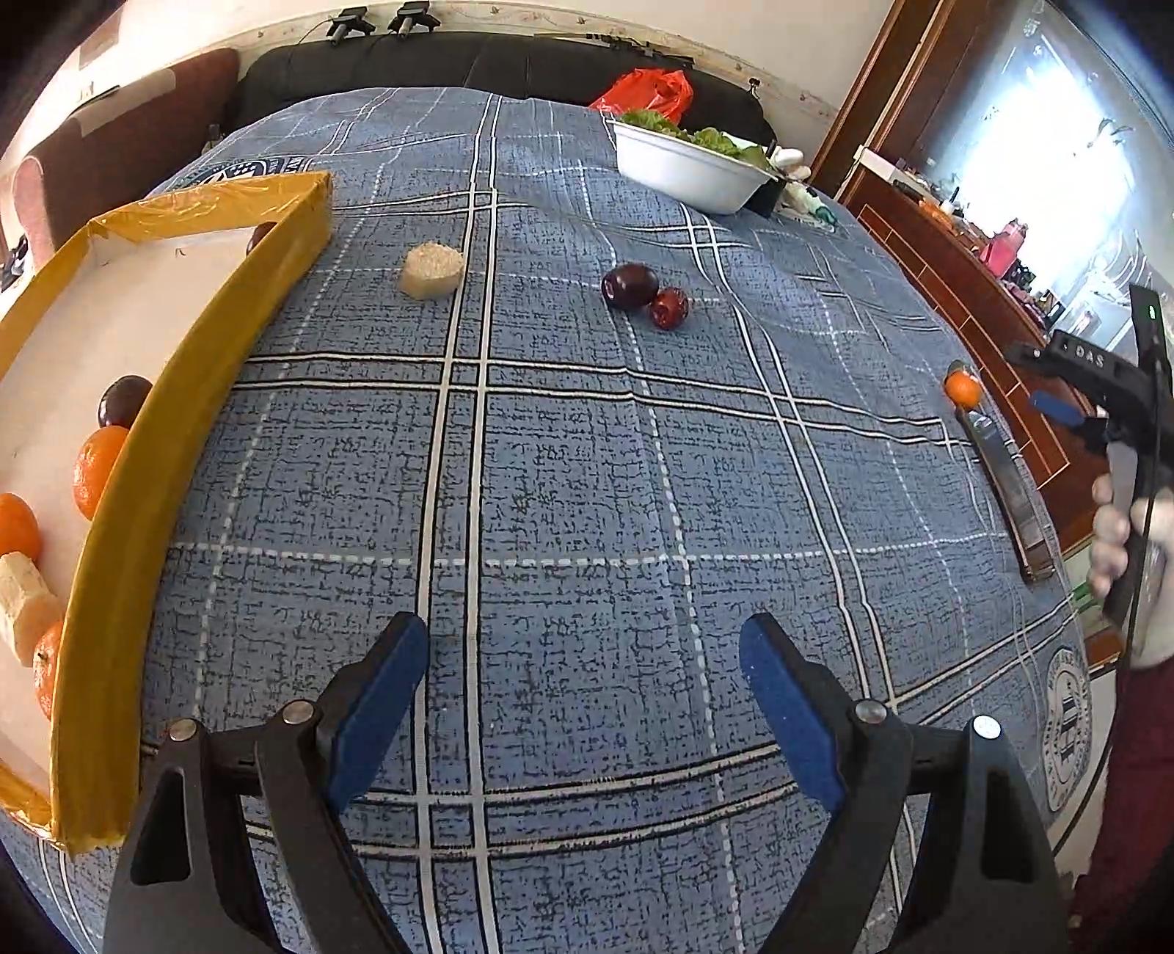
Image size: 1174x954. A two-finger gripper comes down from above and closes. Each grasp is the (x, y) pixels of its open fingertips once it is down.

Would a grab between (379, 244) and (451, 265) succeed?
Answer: No

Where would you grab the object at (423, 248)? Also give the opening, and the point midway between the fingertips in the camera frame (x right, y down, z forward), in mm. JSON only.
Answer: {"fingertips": [[379, 283], [484, 280]], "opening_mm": 53, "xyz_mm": [-75, -104, 195]}

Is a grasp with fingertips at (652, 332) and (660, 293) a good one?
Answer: Yes

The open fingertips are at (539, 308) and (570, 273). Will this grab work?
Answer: No

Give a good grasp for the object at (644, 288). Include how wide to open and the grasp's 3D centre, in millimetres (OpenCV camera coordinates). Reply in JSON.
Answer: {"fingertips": [[560, 299], [712, 314]], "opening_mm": 89, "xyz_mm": [30, -98, 220]}

